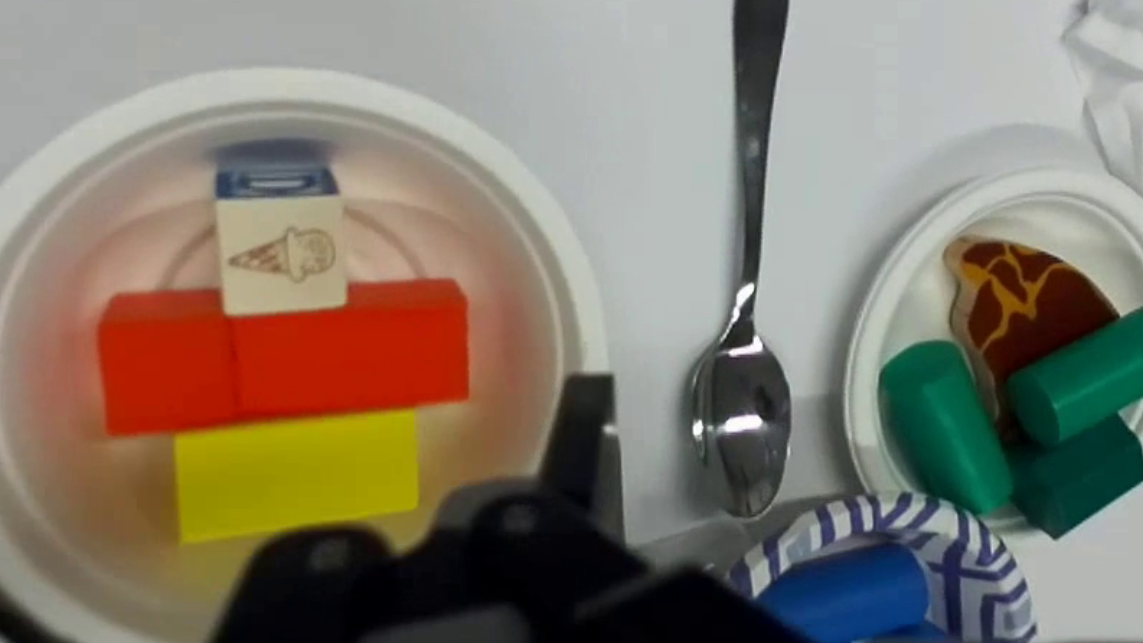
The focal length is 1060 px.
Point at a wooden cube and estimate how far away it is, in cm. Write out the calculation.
Pixel: (277, 201)
Edges: (277, 166), (285, 311)
Span in the image = sqrt((285 - 277)^2 + (311 - 166)^2) = 145 px
Real span: about 3.7 cm
Distance from the camera = focal length * real span / span in the image = 1060 * 3.7 / 145 = 27.0 cm
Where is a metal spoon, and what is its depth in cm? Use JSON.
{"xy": [738, 381], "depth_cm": 34.9}
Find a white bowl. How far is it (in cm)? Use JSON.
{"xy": [91, 227], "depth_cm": 25.2}
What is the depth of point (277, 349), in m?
0.261
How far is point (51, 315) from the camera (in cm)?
25.2
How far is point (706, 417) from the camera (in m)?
0.345
